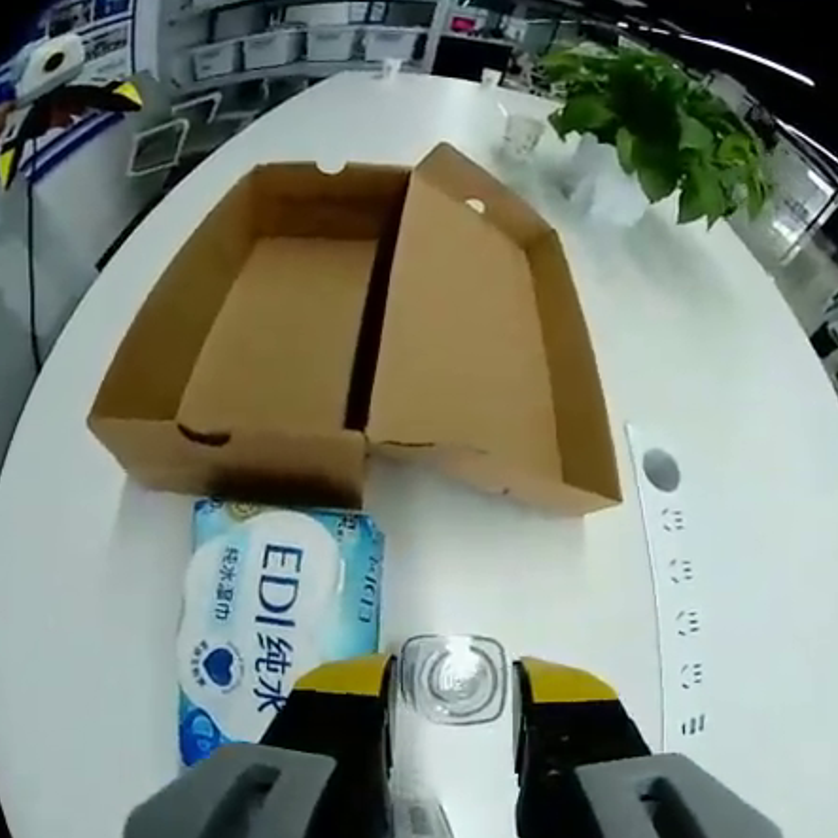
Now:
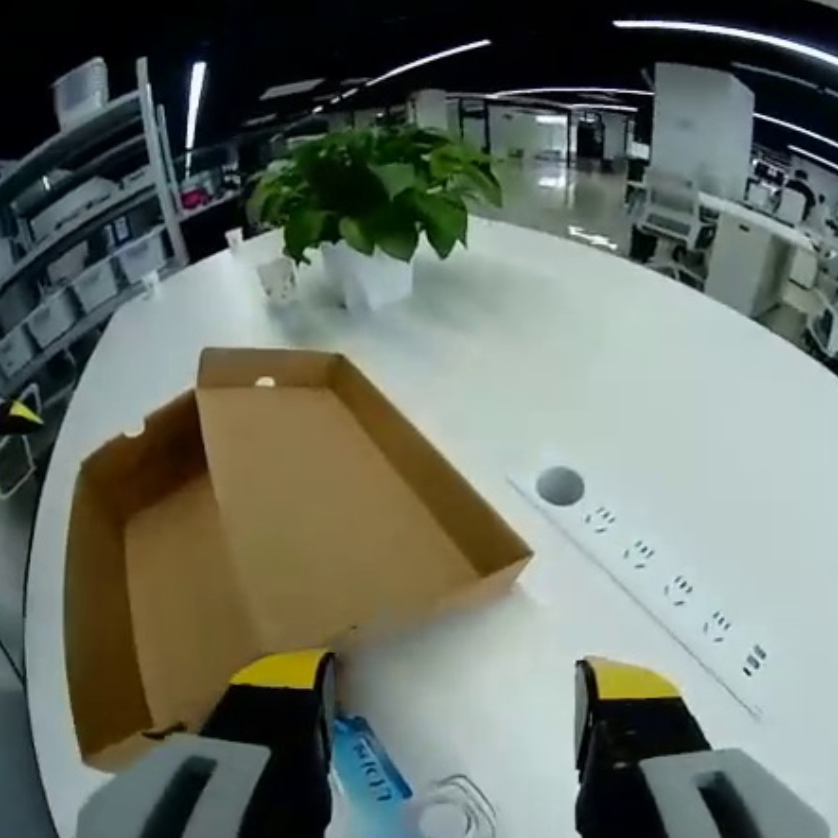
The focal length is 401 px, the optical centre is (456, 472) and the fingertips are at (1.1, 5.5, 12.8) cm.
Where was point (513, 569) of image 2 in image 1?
[595, 502]
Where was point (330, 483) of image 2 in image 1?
[492, 323]
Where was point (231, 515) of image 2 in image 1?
[396, 295]
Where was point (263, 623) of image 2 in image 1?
[374, 403]
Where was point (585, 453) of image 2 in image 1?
[694, 459]
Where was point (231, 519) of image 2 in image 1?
[394, 298]
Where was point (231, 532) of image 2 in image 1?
[389, 309]
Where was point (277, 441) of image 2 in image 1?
[465, 259]
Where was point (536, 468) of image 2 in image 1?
[651, 440]
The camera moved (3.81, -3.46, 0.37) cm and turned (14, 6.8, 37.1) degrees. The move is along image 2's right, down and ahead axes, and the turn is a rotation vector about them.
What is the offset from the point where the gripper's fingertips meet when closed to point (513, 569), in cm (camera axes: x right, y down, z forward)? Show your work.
In image 1: (595, 502)
Lens distortion: too large to triangulate
Depth ≈ 22.9 cm
Right of the camera ≈ 3.4 cm
Down from the camera ≈ 5.7 cm
From the fingertips = (right, down, depth) - fingertips = (3.4, 5.7, 22.9) - (1.1, 5.5, 12.8) = (2.3, 0.2, 10.1) cm
Between the fingers? no
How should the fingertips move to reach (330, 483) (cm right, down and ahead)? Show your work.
In image 1: (492, 323)
Lens distortion: small
Without the rotation = (492, 323) rotated by (-14, -6.8, -37.1) degrees = (384, 443)
Disparity in x = 384 - 330 = 54 px
Pixels from centre = 384 - 456 = -72 px
Depth = (focal length × move right - pixels from centre × move ahead) / disparity = (401 × 3.81 - (-72) × 0.37) / 54 = (1527.81 - (-26.64)) / 54 = 1554.45 / 54 = 28.8 cm
Right of the camera ≈ -9.5 cm
Down from the camera ≈ 0.8 cm
From the fingertips = (right, down, depth) - fingertips = (-9.5, 0.8, 28.8) - (1.1, 5.5, 12.8) = (-10.6, -4.7, 16.0) cm
Between the fingers? no
